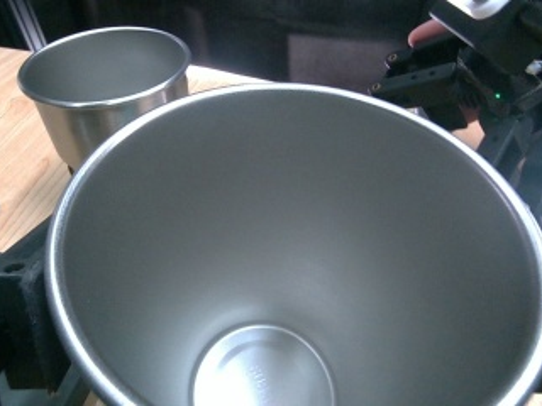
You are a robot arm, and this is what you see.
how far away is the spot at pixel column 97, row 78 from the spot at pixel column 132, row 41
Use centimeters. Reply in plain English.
The distance from the spot at pixel column 132, row 41 to the spot at pixel column 97, row 78 is 2.7 cm.
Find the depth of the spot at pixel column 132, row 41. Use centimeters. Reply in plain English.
Along the camera's viewing axis, the spot at pixel column 132, row 41 is 18.5 cm out.
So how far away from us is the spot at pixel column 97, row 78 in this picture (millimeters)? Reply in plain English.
The distance from the camera to the spot at pixel column 97, row 78 is 185 mm.
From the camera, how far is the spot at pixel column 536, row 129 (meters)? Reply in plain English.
The range from the camera to the spot at pixel column 536, row 129 is 0.171 m.
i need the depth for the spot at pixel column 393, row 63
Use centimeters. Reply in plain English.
The range from the camera to the spot at pixel column 393, row 63 is 23.5 cm.
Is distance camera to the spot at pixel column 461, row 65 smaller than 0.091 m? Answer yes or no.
no
